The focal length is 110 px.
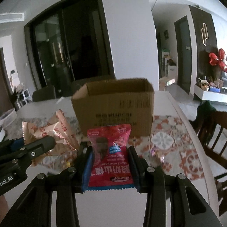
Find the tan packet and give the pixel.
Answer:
(51, 129)

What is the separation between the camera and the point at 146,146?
11.50 inches

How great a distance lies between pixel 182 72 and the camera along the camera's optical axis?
8.533 ft

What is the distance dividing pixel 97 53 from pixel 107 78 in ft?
3.213

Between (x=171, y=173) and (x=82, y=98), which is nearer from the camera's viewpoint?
(x=171, y=173)

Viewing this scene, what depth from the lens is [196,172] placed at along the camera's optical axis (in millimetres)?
182

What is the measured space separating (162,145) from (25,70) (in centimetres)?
245.4

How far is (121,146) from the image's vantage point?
0.350 feet

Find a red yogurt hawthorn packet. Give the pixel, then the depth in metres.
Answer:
(109, 155), 0.100 metres

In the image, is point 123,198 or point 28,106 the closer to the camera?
point 123,198

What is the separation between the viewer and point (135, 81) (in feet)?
1.241

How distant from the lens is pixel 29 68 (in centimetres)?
147.9

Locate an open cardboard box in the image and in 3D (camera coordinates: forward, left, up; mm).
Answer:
(114, 108), at (285, -3, 13)

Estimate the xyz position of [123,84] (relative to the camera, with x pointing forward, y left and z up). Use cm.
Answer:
(39.1, -3.6, 10.8)

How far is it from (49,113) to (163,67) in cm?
379.2

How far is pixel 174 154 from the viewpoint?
249 mm

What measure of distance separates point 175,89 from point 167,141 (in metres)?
2.931

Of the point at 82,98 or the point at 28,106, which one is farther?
the point at 28,106

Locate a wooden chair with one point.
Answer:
(222,139)

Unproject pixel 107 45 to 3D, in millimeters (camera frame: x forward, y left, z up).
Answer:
(1191, 72, 876)

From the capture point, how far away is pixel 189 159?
0.723 ft
